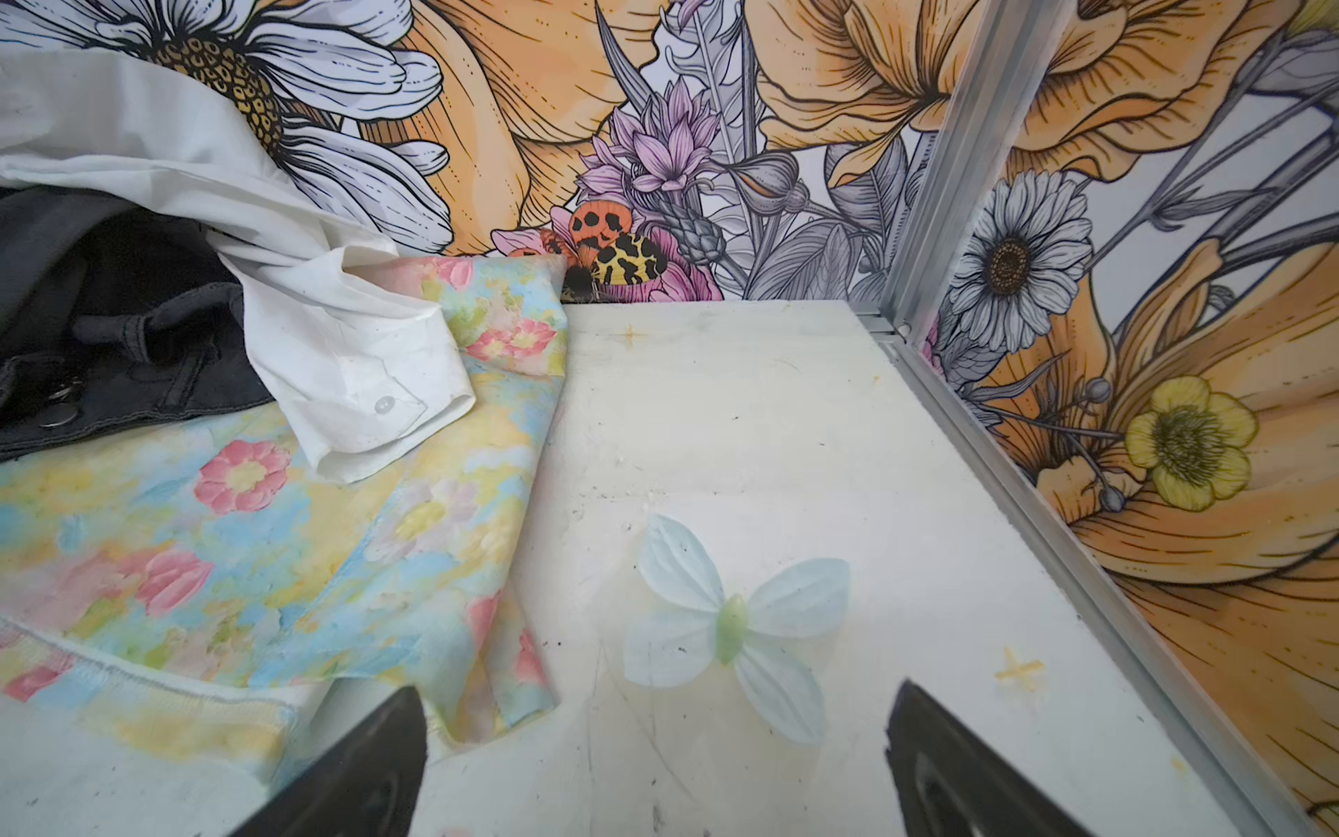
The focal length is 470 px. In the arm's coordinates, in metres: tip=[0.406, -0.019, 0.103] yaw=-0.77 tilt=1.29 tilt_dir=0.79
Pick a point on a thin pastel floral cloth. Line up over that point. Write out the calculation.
Thin pastel floral cloth: at (192, 565)
Spot straight below the gripper: (647, 824)
Gap right in the picture ≈ -0.218 m
Gap up in the picture ≈ 0.095 m
Picture right, in the arm's axes = (cos(yaw), sin(yaw)) = (cos(-0.77), sin(-0.77)) = (0.718, -0.696)
Picture up, in the arm's axes = (-sin(yaw), cos(yaw)) = (0.696, 0.718)
Move = gap right * picture right + gap up * picture up = -0.218 * (0.718, -0.696) + 0.095 * (0.696, 0.718) = (-0.090, 0.220) m
Target = tip + move = (0.406, -0.019) + (-0.090, 0.220) = (0.316, 0.201) m
Length of the move = sqrt((-0.090)^2 + 0.220^2) = 0.238 m
Lined up before the move (within 0.02 m)? 0.238 >= 0.02, so no
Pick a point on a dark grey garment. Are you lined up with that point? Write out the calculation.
Dark grey garment: at (123, 350)
Spot straight below the gripper: (647, 824)
Gap right in the picture ≈ -0.330 m
Gap up in the picture ≈ 0.223 m
Picture right, in the arm's axes = (cos(yaw), sin(yaw)) = (cos(-0.77), sin(-0.77)) = (0.718, -0.696)
Picture up, in the arm's axes = (-sin(yaw), cos(yaw)) = (0.696, 0.718)
Move = gap right * picture right + gap up * picture up = -0.330 * (0.718, -0.696) + 0.223 * (0.696, 0.718) = (-0.082, 0.390) m
Target = tip + move = (0.406, -0.019) + (-0.082, 0.390) = (0.324, 0.371) m
Length of the move = sqrt((-0.082)^2 + 0.390^2) = 0.399 m
Lined up (within 0.02 m)? 0.399 >= 0.02, so no
